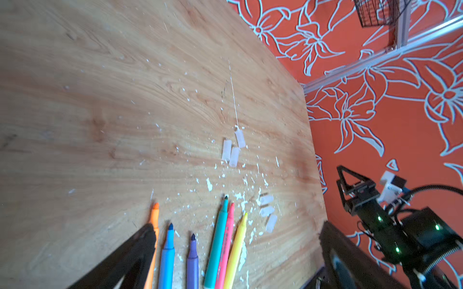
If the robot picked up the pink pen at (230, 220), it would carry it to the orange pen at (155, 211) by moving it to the left in the frame.
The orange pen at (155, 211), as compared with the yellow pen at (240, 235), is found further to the left in the image.
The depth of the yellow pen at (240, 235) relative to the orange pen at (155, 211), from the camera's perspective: farther.
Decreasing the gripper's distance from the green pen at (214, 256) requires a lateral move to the left.
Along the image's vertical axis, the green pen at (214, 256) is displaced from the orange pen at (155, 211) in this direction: down.
